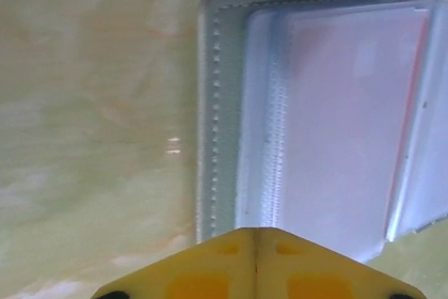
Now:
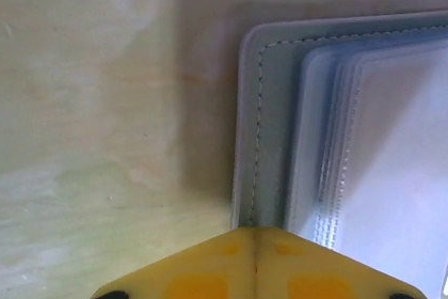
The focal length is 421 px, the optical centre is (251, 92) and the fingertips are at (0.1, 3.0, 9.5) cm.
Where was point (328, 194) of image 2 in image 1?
[273, 134]
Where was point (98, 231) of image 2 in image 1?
[77, 161]
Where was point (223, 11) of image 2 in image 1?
out of view
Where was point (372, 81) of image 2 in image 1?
[303, 37]
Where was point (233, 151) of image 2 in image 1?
[192, 95]
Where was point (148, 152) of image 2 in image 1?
[119, 93]
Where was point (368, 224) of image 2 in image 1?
[310, 164]
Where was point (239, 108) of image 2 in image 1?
[196, 58]
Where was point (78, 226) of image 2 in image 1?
[60, 156]
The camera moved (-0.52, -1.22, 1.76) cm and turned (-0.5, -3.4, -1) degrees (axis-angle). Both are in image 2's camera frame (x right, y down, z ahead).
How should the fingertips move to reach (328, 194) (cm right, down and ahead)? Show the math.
Match in image 1: (273, 134)
Lens distortion: small
Corrected for the turn = (273, 134) rotated by (0.5, 3.4, 1) degrees = (297, 131)
Shift in y = 131 − 194 = -63 px
Pixels from centre = 131 − 92 = 39 px
Depth = (focal length × move down − pixels from centre × move ahead) ÷ shift = (421 × (-1.22) − 39 × 1.76) ÷ (-63) = (-513.62 − 68.64) ÷ (-63) = -582.26 ÷ (-63) = 9.2 cm
Right of the camera = (x − centre x) × depth ÷ focal length = (328 − 251) × 9.2 ÷ 421 = 1.7 cm
Down from the camera = (y − centre y) × depth ÷ focal length = (194 − 92) × 9.2 ÷ 421 = 2.2 cm
Offset = (right, down, depth) − fingertips = (1.7, 2.2, 9.2) − (0.1, 3.0, 9.5) = (1.6, -0.8, -0.3) cm
If I closed now, would that point be between the fingertips? yes
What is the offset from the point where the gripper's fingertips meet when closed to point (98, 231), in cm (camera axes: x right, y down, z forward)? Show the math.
Match in image 1: (77, 161)
Lens distortion: small
Corrected for the turn = (77, 161) rotated by (0.5, 3.4, 1) degrees = (105, 153)
Shift in y = 153 − 231 = -78 px
Pixels from centre = 153 − 92 = 61 px
Depth = (focal length × move down − pixels from centre × move ahead) ÷ shift = (421 × (-1.22) − 61 × 1.76) ÷ (-78) = (-513.62 − 107.36) ÷ (-78) = -620.98 ÷ (-78) = 8.0 cm
Right of the camera = (x − centre x) × depth ÷ focal length = (98 − 251) × 8.0 ÷ 421 = -2.9 cm
Down from the camera = (y − centre y) × depth ÷ focal length = (231 − 92) × 8.0 ÷ 421 = 2.6 cm
Offset = (right, down, depth) − fingertips = (-2.9, 2.6, 8.0) − (0.1, 3.0, 9.5) = (-3.0, -0.4, -1.5) cm
If I closed now, would that point be between the fingertips? maybe
